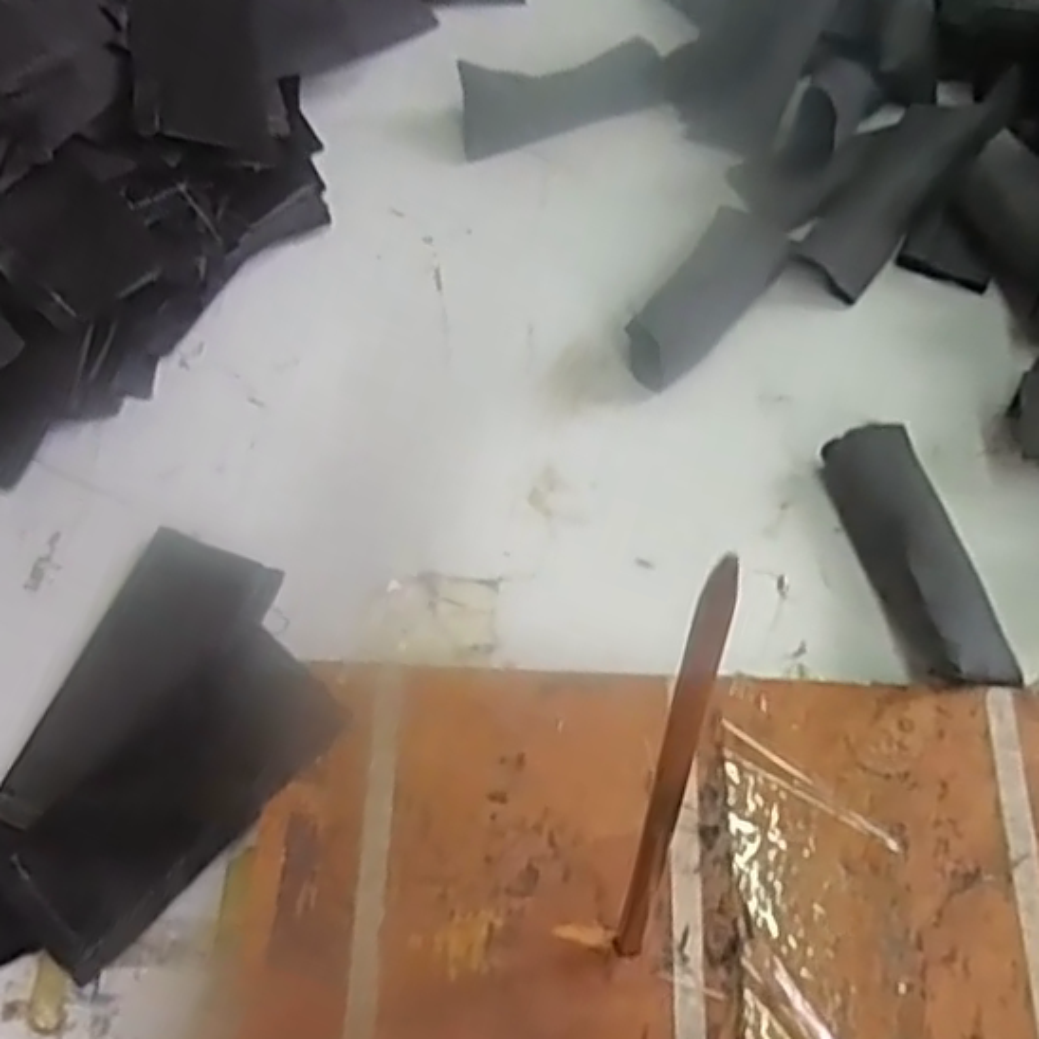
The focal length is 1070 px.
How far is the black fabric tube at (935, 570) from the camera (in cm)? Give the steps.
Endpoints: (851, 428), (978, 684)
Physical size ~ 10.5 cm
Size in pixels = sqrt((978 - 851)**2 + (684 - 428)**2) = 286 px
Distance from the camera = focal length * physical size / size in pixels = 1070 * 10.5 / 286 = 39.3 cm
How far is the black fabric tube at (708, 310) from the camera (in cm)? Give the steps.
Endpoints: (767, 221), (638, 382)
Physical size ~ 8.8 cm
Size in pixels = sqrt((767 - 638)**2 + (382 - 221)**2) = 206 px
Distance from the camera = focal length * physical size / size in pixels = 1070 * 8.8 / 206 = 45.7 cm
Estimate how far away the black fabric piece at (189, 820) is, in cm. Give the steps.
Endpoints: (33, 932), (304, 666)
Physical size ~ 12.8 cm
Size in pixels = sqrt((304 - 33)**2 + (932 - 666)**2) = 380 px
Distance from the camera = focal length * physical size / size in pixels = 1070 * 12.8 / 380 = 36.0 cm
